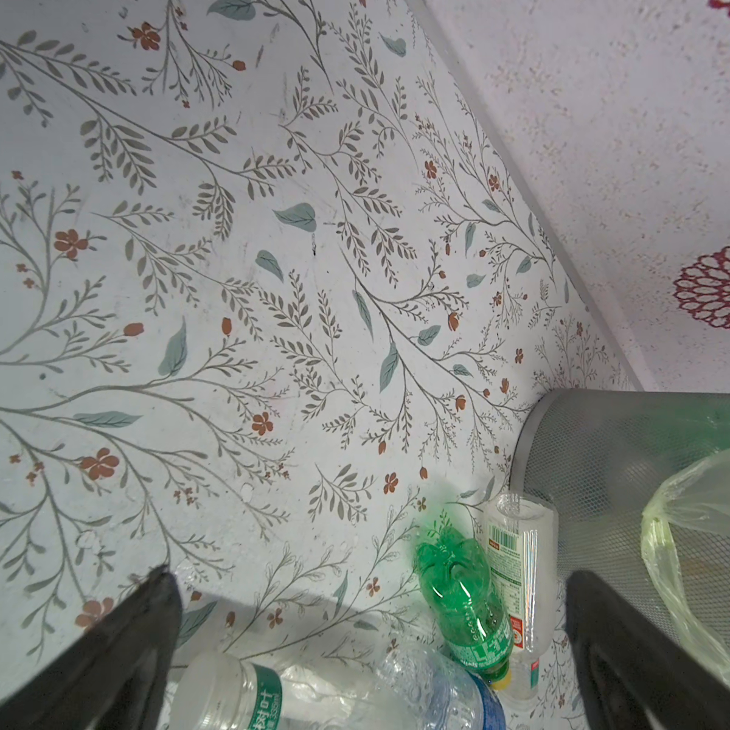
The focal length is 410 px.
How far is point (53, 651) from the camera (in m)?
0.21
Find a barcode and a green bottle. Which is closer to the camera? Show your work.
Barcode: pixel (504, 538), depth ≈ 38.3 cm
Green bottle: pixel (458, 589), depth ≈ 32.8 cm
Comparison: 32.8 < 38.3
Closer: green bottle
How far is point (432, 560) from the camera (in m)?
0.34
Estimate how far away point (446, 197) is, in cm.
37.4
